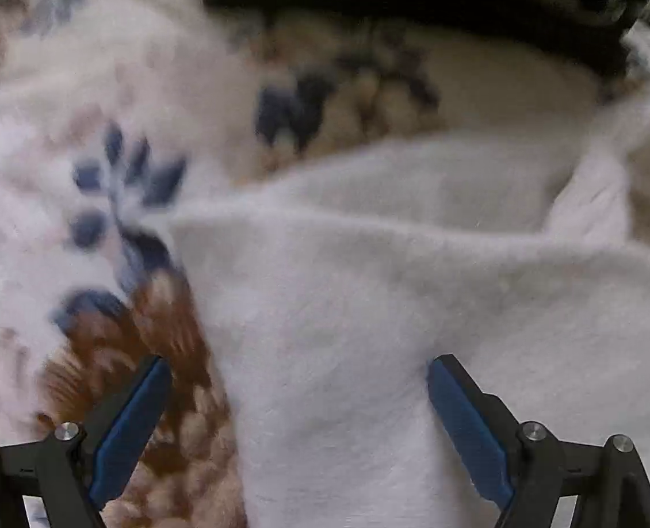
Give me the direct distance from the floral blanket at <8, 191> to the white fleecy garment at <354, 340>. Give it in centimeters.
18.6
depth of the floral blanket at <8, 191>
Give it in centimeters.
12.6
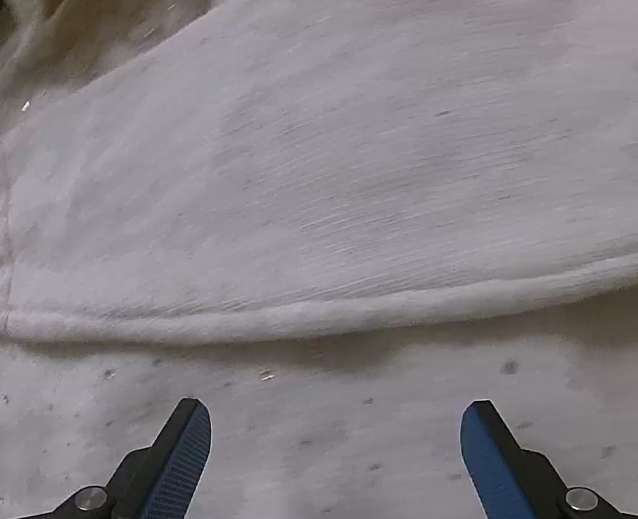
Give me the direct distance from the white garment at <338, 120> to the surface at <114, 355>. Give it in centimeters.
11.7
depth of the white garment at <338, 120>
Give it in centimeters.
13.8
